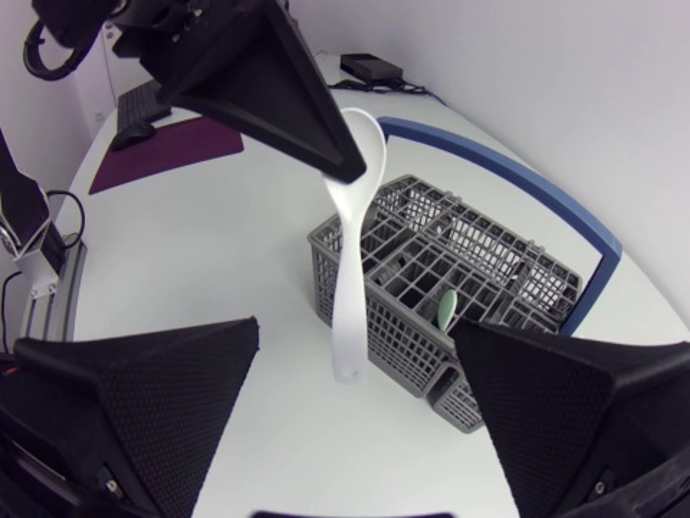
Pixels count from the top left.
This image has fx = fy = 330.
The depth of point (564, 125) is 0.52 meters.
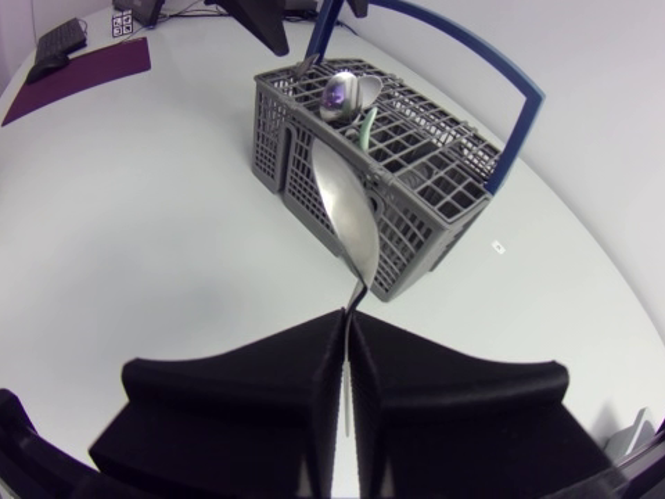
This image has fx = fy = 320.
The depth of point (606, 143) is 0.37 meters.
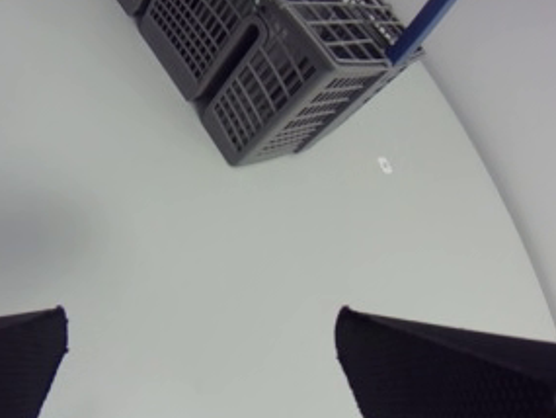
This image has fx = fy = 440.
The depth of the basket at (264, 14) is 0.25 meters.
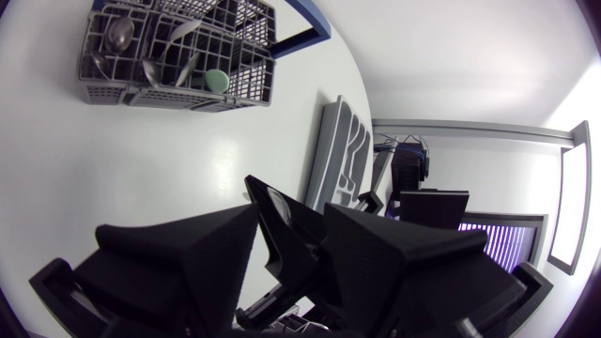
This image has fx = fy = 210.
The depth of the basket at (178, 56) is 0.16 meters.
